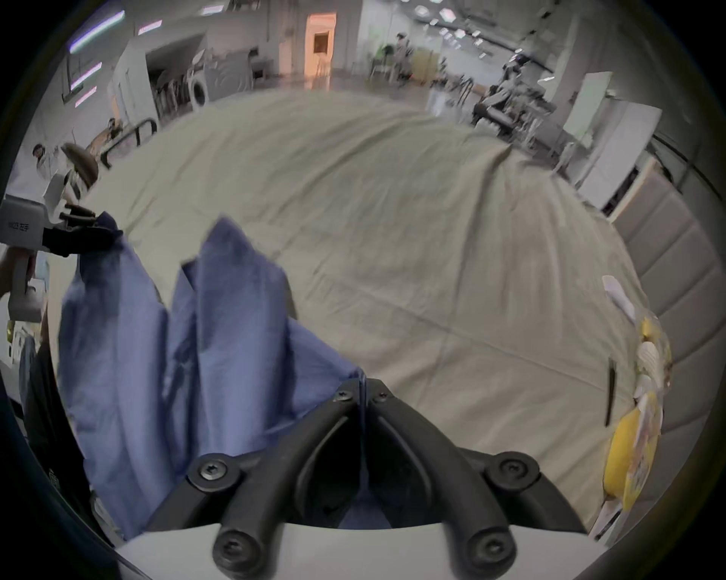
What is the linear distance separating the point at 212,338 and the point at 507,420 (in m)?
0.24

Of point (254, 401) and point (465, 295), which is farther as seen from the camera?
point (465, 295)

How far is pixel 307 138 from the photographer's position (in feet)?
1.03

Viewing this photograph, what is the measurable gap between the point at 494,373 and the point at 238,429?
0.20 m

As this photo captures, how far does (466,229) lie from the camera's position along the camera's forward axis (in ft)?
0.75

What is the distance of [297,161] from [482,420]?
374 millimetres

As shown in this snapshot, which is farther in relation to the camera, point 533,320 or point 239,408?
point 533,320

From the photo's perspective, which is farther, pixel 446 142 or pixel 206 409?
pixel 446 142

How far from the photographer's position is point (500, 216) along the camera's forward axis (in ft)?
0.83

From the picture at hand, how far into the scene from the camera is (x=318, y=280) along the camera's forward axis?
0.581 feet

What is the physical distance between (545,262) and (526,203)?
0.14m

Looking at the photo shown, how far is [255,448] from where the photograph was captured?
9.7cm

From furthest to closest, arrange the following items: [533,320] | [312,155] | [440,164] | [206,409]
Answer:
[440,164] > [312,155] > [533,320] > [206,409]

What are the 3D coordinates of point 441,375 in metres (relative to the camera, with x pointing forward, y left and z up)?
(0.148, -0.059, -0.065)

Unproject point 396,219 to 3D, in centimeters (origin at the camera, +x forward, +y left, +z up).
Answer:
(22.2, -3.6, 7.6)

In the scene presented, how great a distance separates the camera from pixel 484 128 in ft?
6.66

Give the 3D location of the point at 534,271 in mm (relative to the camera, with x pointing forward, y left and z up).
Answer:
(211, -213, 23)

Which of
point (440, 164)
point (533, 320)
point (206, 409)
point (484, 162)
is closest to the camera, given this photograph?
point (206, 409)

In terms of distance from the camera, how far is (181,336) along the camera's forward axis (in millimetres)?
127

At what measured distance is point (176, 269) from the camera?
167 mm

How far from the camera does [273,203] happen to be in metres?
0.22

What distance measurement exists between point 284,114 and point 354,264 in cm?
51.8

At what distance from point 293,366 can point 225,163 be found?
34.3 centimetres
